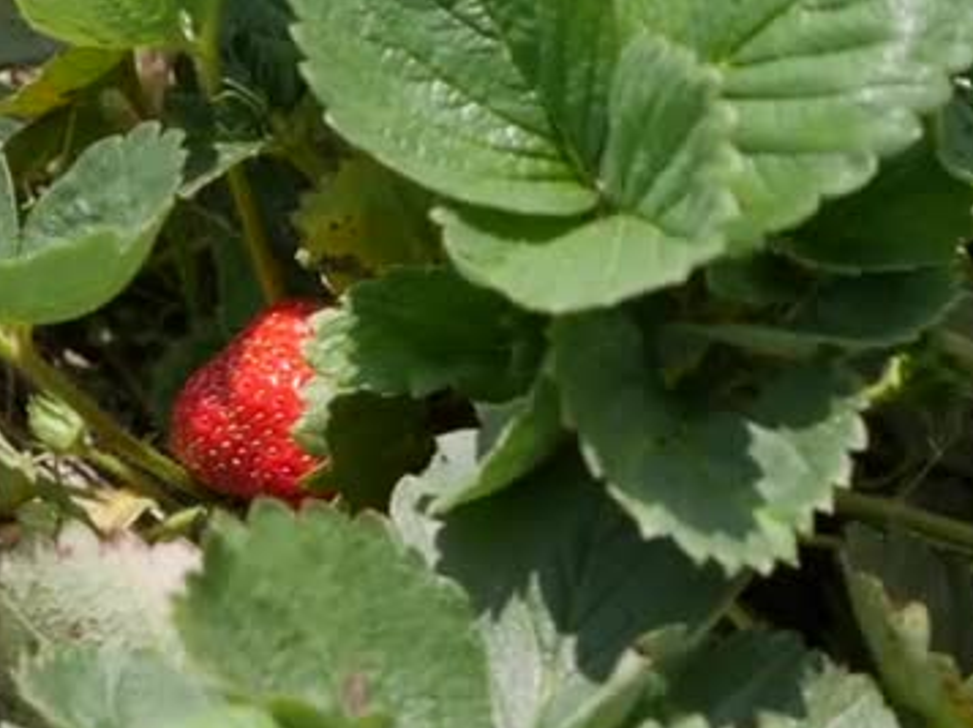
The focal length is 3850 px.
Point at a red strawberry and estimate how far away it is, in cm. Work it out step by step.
Position in the image: (249, 410)
Opposite edges: (227, 494), (284, 301)
Apparent size = √((284 − 227)² + (494 − 301)²) = 201 px
Real size ≈ 3.4 cm
Distance = focal length × real size ÷ apparent size = 3850 × 3.4 ÷ 201 = 65.1 cm
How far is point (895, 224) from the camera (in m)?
0.607
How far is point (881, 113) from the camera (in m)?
0.571
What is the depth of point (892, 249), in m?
0.604
